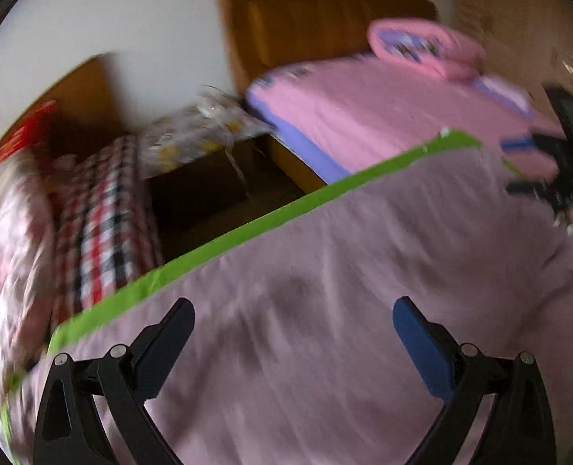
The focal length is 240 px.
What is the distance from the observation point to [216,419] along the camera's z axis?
0.476 feet

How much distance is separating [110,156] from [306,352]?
112.4 cm

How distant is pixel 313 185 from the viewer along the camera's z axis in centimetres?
98.7

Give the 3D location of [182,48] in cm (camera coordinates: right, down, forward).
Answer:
(-52.0, -90.5, 84.4)

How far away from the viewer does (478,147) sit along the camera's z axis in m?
0.339

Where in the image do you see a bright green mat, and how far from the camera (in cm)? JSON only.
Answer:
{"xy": [232, 238], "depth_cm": 25.7}

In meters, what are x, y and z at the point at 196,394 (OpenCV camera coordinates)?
(-0.077, 0.136, 0.159)

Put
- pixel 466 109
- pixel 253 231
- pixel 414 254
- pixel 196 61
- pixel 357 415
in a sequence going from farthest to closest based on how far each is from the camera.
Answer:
pixel 196 61 > pixel 466 109 > pixel 253 231 > pixel 414 254 > pixel 357 415

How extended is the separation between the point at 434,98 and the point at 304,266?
2.962 feet

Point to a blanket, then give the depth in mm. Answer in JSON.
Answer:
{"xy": [334, 289], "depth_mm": 210}

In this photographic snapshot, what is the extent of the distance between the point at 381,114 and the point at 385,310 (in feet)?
2.040

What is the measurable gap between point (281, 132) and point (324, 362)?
0.930m

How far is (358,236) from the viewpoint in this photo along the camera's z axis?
0.242m

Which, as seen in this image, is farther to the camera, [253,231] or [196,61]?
[196,61]

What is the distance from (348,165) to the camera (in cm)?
67.7

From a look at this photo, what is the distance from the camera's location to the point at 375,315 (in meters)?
0.189

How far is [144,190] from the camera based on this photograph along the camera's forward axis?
0.856 meters

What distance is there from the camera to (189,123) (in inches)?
36.42

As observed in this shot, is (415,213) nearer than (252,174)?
Yes
